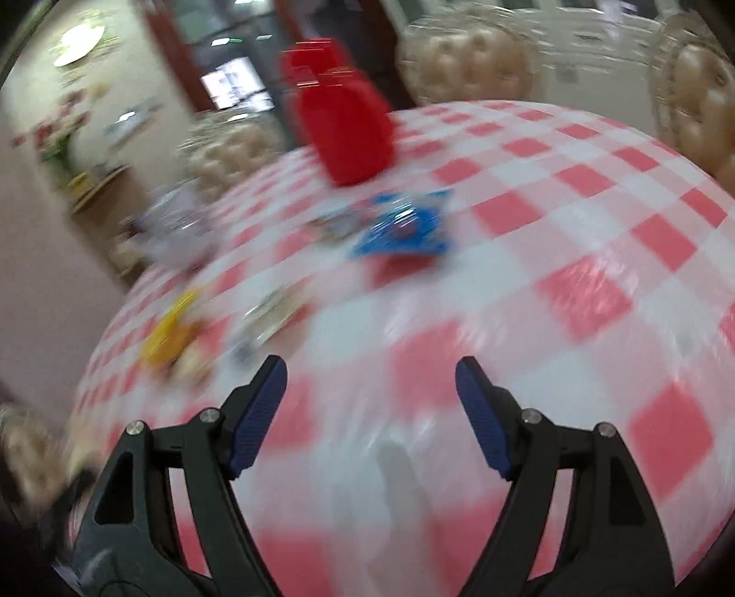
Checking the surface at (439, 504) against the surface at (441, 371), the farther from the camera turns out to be the surface at (441, 371).
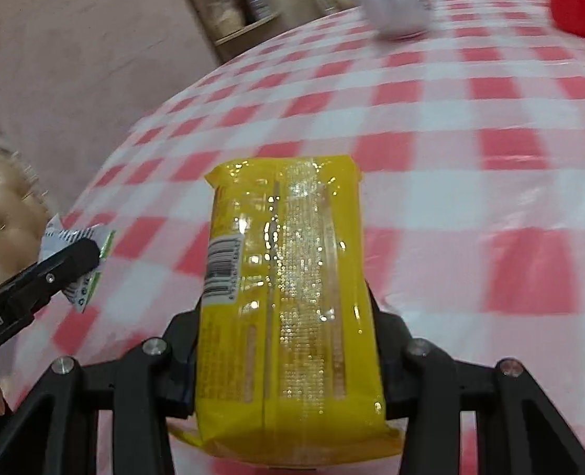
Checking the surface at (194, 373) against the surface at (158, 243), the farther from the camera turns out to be the surface at (158, 243).
